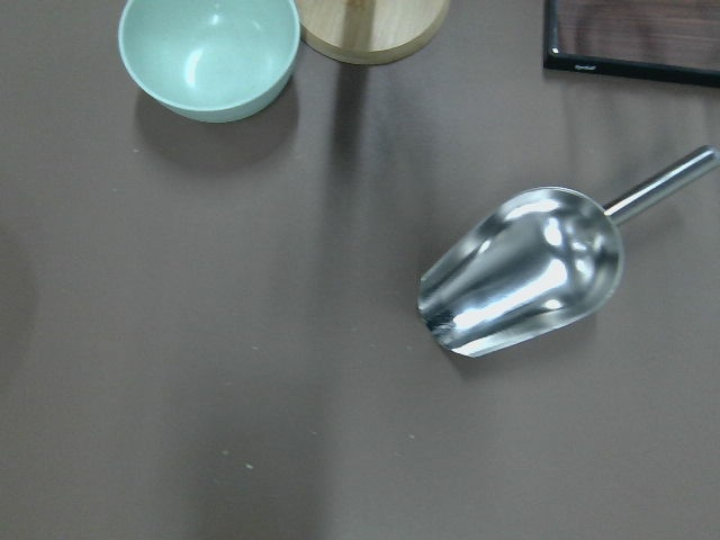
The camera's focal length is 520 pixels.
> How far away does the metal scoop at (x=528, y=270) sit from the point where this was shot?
377 millimetres
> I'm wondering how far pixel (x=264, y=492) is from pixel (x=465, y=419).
151 millimetres
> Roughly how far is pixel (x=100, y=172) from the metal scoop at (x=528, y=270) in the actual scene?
341 millimetres
